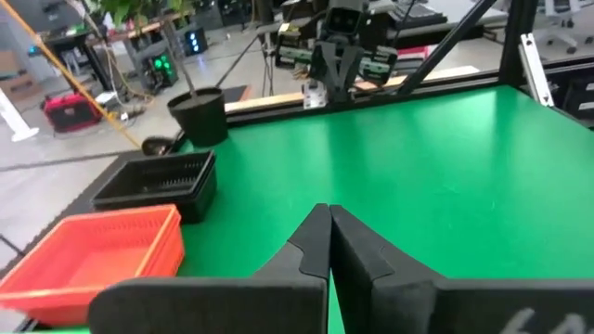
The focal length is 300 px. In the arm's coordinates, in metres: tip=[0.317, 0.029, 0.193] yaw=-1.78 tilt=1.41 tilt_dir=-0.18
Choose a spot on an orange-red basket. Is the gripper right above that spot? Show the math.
Orange-red basket: pixel (102, 249)
Where the gripper would land: below the image
Error right in the image ≈ -0.304 m
Error up in the image ≈ 0.205 m
Image right, in the arm's axes = (cos(yaw), sin(yaw)) = (cos(-1.78), sin(-1.78)) = (-0.208, -0.978)
Image up, in the arm's axes = (-sin(yaw), cos(yaw)) = (0.978, -0.208)
Move = error right * image right + error up * image up = -0.304 * (-0.208, -0.978) + 0.205 * (0.978, -0.208) = (0.264, 0.255) m
Goal = tip + move = (0.317, 0.029) + (0.264, 0.255) = (0.581, 0.284) m
Length of the move = sqrt(0.264^2 + 0.255^2) = 0.367 m
Lined up (within 0.02 m)? 0.367 >= 0.02, so no
